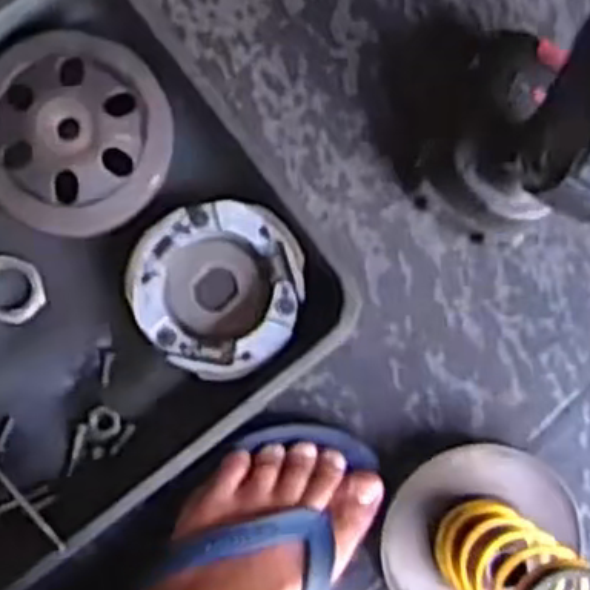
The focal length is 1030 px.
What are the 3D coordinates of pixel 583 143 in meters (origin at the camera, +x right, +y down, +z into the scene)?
(0.116, -0.061, 0.427)

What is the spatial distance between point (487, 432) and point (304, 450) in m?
0.12

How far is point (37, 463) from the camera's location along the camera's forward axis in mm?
631

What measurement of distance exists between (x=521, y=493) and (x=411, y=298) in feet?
0.46

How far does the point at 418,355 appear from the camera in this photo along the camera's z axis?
0.67 meters

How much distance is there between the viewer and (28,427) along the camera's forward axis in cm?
62.9

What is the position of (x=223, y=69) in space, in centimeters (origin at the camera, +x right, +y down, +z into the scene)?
(-4.5, -13.9, 65.2)

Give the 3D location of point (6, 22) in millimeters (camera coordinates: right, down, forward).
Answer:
(-168, -158, 607)

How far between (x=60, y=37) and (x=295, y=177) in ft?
0.53

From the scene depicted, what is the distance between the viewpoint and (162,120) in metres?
0.62

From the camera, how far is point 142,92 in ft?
2.00

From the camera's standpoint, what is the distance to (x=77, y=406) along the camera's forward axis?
636 mm

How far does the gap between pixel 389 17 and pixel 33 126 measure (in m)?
0.23

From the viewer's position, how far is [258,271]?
0.64 metres

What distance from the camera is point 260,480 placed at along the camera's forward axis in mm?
618

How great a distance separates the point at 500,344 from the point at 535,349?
0.02m

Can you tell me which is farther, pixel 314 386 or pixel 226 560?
pixel 314 386

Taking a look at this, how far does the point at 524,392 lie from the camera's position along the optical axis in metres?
0.67

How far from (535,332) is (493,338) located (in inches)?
1.05
